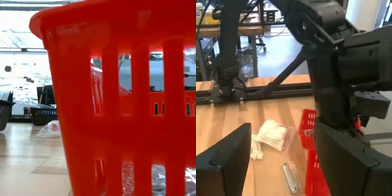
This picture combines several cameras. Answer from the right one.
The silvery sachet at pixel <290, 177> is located 32.6cm from the end effector's fingertips.
